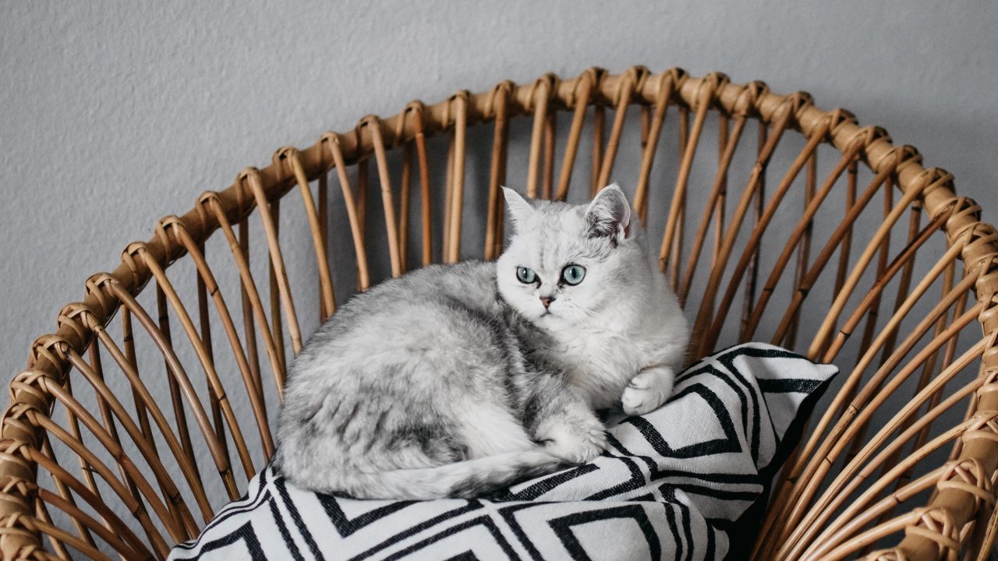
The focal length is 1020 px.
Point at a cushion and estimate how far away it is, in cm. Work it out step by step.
Pixel: (574, 508)
Edges: (175, 558), (798, 433)
Apparent size = sqrt((798 - 175)^2 + (558 - 433)^2) = 635 px
Real size ≈ 41.7 cm
Distance = focal length * real size / apparent size = 1020 * 41.7 / 635 = 67.0 cm
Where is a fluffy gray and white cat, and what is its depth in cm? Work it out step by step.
Pixel: (487, 361)
Edges: (274, 463), (663, 277)
Apparent size = sqrt((663 - 274)^2 + (463 - 277)^2) = 431 px
Real size ≈ 30.2 cm
Distance = focal length * real size / apparent size = 1020 * 30.2 / 431 = 71.5 cm
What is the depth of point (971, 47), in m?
0.936
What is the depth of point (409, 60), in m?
0.915
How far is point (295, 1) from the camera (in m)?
0.879
